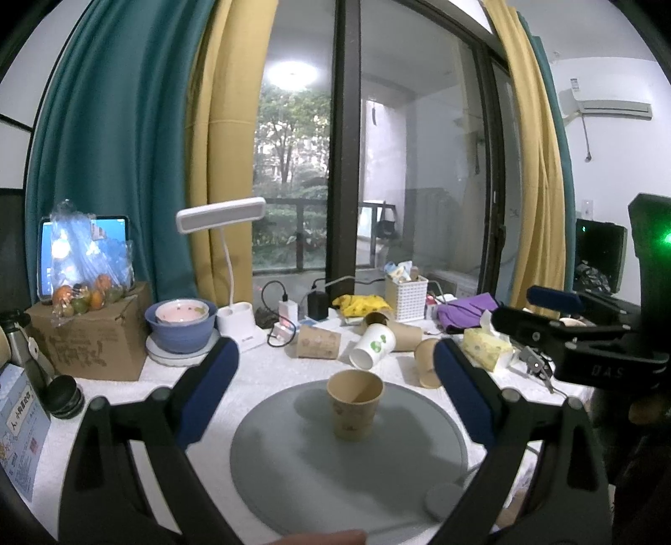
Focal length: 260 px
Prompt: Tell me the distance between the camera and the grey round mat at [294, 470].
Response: about 24 centimeters

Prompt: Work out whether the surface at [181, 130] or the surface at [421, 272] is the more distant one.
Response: the surface at [421, 272]

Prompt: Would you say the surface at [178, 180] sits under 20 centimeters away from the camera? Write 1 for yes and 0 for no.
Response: 0

